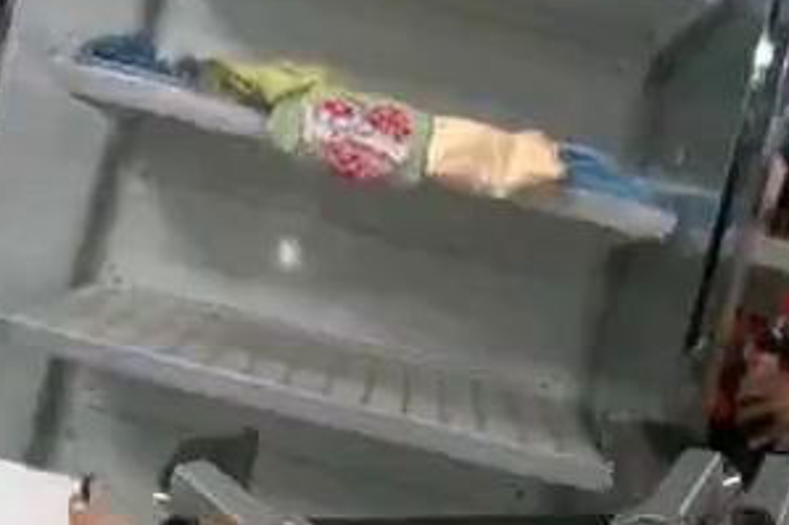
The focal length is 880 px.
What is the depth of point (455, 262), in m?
1.566
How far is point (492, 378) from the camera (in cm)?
156.6
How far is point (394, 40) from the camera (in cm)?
156.7
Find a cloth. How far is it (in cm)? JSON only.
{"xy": [492, 159], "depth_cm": 120.2}
